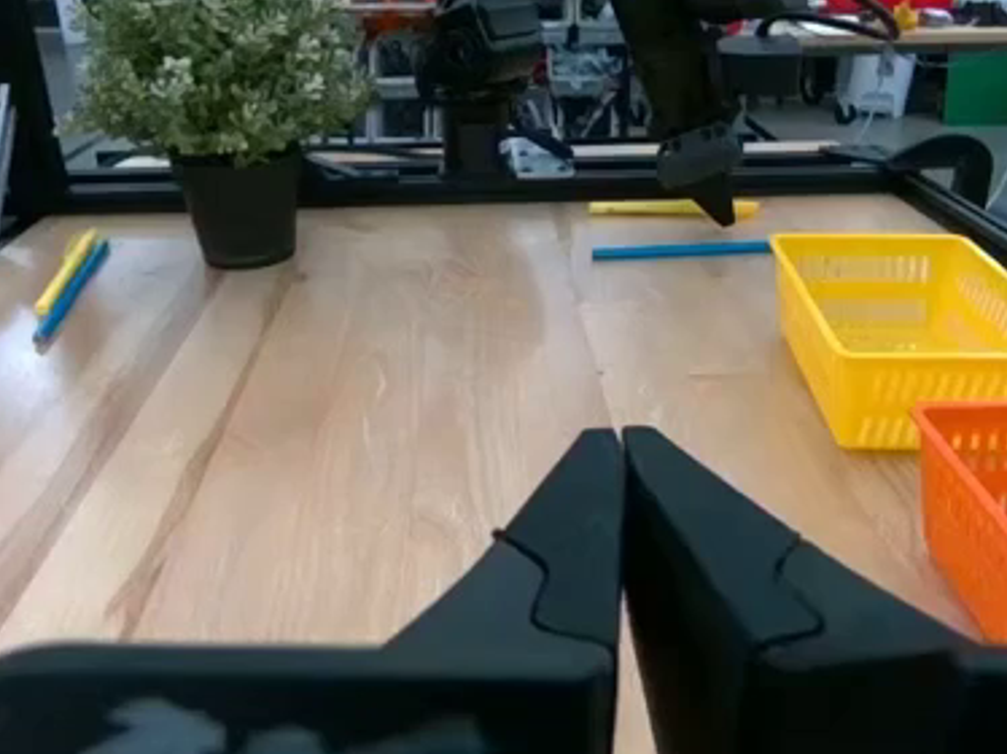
From the plant pot at [243, 200] to the yellow pencil at [87, 238] it is 15.4cm.
The estimated width of the plant pot is 6.9cm.
Relative to the camera, the plant pot sits at a depth of 57.4cm.
